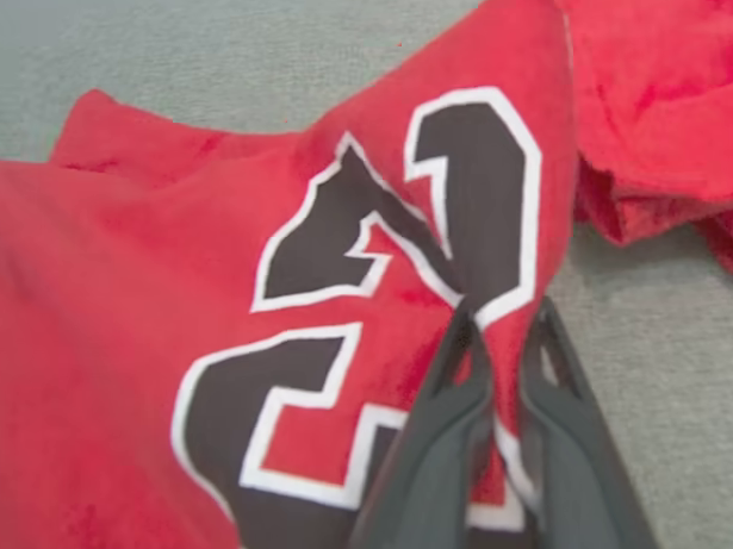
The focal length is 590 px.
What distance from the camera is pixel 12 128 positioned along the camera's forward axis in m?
0.27

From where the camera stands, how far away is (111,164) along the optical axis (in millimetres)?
204

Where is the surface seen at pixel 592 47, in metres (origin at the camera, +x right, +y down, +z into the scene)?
(0.067, -0.069, 0.166)

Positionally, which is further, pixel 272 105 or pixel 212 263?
pixel 272 105

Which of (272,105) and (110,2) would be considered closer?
(272,105)

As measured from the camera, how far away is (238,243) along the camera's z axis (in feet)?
0.51

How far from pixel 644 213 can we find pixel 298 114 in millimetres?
145

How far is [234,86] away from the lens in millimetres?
257

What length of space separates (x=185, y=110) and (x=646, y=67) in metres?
0.18

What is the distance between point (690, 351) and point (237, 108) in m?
0.19

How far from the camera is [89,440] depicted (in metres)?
0.15

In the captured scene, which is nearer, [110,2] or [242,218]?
[242,218]

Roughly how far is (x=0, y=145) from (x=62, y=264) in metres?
0.13

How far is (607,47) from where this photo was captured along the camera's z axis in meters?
0.17

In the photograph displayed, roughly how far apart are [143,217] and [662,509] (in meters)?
0.15

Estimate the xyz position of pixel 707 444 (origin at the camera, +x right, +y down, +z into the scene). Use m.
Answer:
(0.087, 0.045, 0.136)

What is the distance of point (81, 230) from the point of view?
168 mm

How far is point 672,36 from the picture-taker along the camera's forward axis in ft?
0.53

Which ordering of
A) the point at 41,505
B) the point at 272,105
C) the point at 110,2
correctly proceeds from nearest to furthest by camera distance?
the point at 41,505 → the point at 272,105 → the point at 110,2

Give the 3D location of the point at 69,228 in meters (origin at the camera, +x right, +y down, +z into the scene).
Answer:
(-0.073, -0.012, 0.169)

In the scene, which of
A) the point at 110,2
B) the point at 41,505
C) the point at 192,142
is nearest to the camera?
the point at 41,505

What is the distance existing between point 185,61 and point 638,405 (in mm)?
235

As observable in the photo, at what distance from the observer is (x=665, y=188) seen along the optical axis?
129mm
